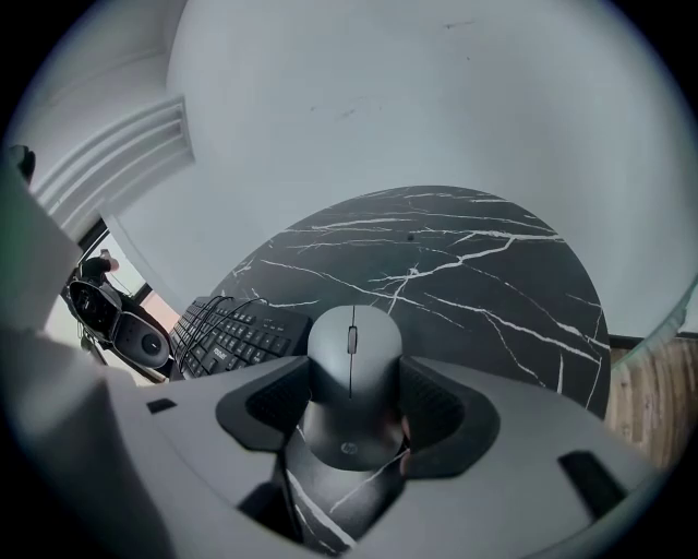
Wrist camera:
Pick the farther one: pixel <334, 331> or the black marble round table at <470, 273>.
The black marble round table at <470, 273>.
What's the camera depth reading for pixel <380, 357>?
8.7 centimetres.
distance from pixel <380, 357> to the black marble round table at <470, 273>?
15.0 centimetres.
Which is farther away in this picture, the black keyboard at <233, 334> or pixel <290, 185>?
Pixel <290, 185>.
quick q: the grey mouse at <352, 382> farther from cam than pixel <470, 274>? Answer yes or no.
No.
Estimate the true distance between pixel <372, 225> and pixel <334, 331>.
29.4 centimetres.
